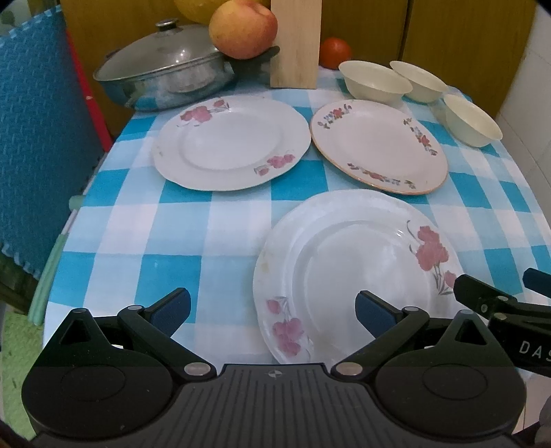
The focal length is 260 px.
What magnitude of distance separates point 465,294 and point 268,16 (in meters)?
0.328

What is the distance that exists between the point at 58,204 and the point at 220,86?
575mm

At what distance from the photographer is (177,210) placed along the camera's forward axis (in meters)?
0.230

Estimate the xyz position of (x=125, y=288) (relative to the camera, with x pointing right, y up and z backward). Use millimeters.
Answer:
(-125, -47, -189)

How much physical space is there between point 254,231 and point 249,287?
0.050m

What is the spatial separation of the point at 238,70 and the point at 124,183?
0.202 m

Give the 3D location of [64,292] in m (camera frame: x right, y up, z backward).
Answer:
(-0.202, -0.057, -0.182)

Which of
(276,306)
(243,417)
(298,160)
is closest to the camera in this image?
(243,417)

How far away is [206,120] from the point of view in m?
0.293

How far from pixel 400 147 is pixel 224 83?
0.849 ft

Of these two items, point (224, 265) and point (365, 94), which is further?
point (365, 94)

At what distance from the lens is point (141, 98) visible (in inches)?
11.15

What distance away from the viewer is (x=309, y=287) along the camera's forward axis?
0.585ft

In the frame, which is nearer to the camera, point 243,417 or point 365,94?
point 243,417

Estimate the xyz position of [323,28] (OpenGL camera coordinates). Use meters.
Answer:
(0.100, 0.404, -0.382)

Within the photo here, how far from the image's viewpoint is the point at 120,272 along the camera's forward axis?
0.644 ft

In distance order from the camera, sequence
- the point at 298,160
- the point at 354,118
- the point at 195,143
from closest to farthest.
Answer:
the point at 298,160 < the point at 195,143 < the point at 354,118

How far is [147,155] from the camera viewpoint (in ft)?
0.905

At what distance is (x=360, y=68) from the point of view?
0.341 meters

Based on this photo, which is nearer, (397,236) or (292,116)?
(397,236)

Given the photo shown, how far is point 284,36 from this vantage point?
28.9cm

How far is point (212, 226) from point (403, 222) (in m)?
0.166

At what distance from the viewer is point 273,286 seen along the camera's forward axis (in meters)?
0.172
